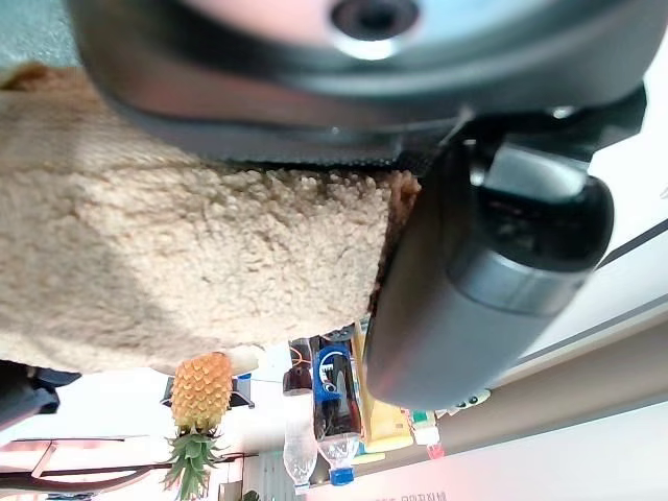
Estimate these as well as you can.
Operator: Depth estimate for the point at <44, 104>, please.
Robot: About 6.5 centimeters.
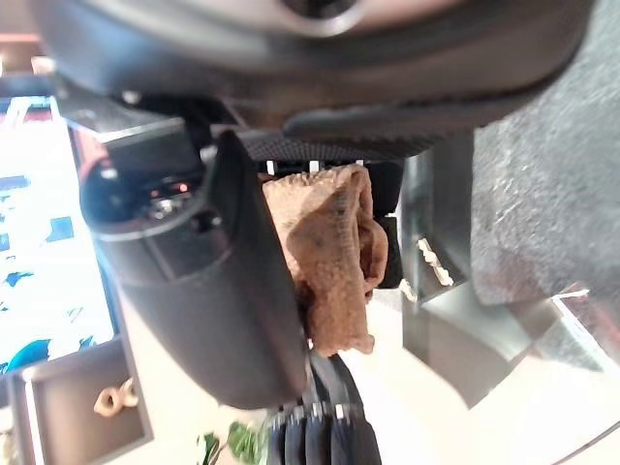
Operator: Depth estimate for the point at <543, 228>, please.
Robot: About 23.2 centimeters.
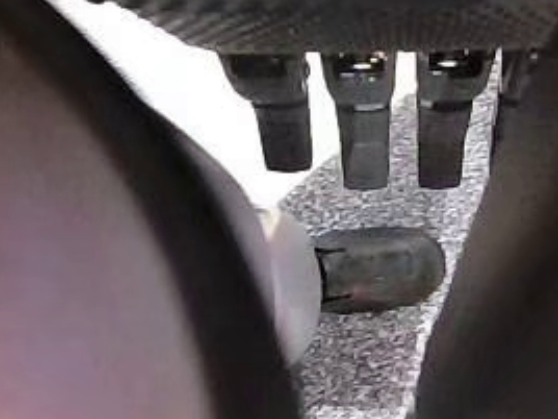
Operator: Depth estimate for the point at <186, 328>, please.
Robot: About 9.5 centimeters.
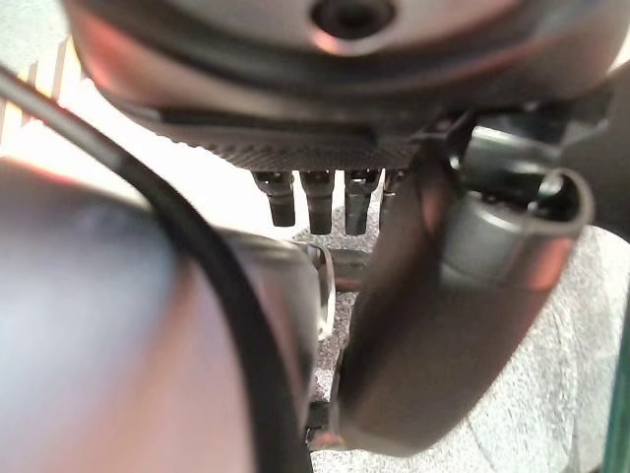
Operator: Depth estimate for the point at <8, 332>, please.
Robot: About 4.9 centimeters.
